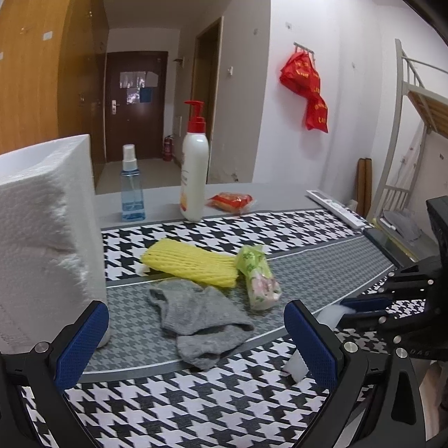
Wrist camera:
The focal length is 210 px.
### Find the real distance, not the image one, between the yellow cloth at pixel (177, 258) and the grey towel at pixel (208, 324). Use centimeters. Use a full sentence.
Measured point to point, the yellow cloth at pixel (177, 258) and the grey towel at pixel (208, 324) are 9.3 cm apart.

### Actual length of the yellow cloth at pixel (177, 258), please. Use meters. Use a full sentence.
In the real world, the longest dimension of the yellow cloth at pixel (177, 258) is about 0.109 m.

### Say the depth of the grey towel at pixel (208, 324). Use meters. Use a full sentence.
In camera coordinates, the grey towel at pixel (208, 324) has a depth of 0.180 m.

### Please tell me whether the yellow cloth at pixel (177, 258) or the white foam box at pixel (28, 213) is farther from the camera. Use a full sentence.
Comparing the yellow cloth at pixel (177, 258) with the white foam box at pixel (28, 213), the object at greater depth is the yellow cloth.

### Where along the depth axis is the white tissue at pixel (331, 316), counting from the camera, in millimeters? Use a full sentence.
The distance from the camera to the white tissue at pixel (331, 316) is 168 mm.

